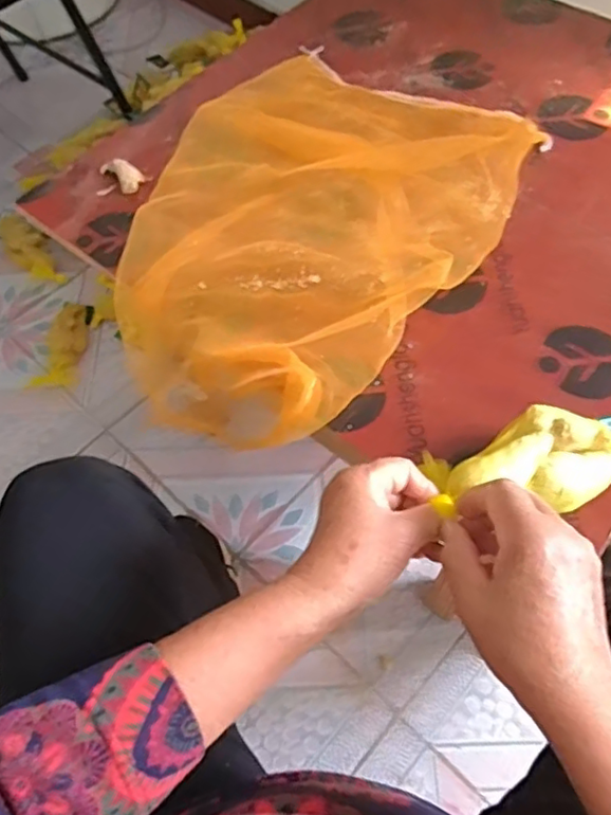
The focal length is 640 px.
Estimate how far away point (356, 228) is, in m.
0.558
